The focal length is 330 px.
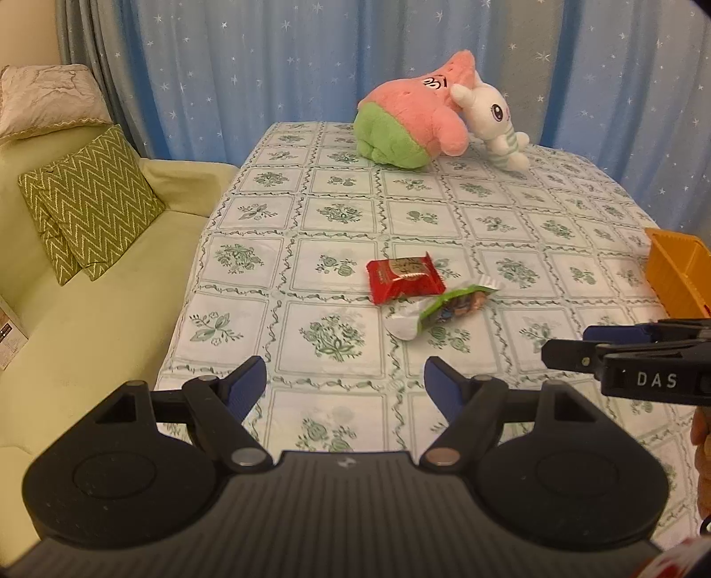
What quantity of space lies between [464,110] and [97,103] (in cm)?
111.0

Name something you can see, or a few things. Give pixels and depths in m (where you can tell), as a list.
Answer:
- orange bin (675, 270)
- pink-and-green plush (409, 124): 0.425 m
- red packet (404, 278): 0.289 m
- green-edged packet (445, 307): 0.267 m
- white rabbit plush (493, 120): 0.445 m

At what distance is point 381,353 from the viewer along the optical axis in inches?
10.41

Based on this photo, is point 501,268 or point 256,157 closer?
point 501,268

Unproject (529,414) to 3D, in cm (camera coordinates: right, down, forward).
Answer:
(5.4, 3.9, 8.3)

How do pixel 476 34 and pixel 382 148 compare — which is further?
pixel 476 34

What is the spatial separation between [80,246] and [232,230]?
2.389ft

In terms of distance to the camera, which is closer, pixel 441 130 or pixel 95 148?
pixel 441 130

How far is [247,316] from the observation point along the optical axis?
0.285 meters

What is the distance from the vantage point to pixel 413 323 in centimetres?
25.2

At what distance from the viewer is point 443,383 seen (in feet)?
0.380

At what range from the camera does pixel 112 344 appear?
63.4 centimetres

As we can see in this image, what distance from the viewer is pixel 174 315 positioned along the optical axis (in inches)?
28.33

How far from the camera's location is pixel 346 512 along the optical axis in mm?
47

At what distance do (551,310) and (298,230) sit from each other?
290 millimetres

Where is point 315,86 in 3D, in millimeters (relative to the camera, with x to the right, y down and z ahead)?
(-83, -519, 776)

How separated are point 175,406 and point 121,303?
2.728ft

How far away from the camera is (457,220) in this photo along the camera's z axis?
398mm
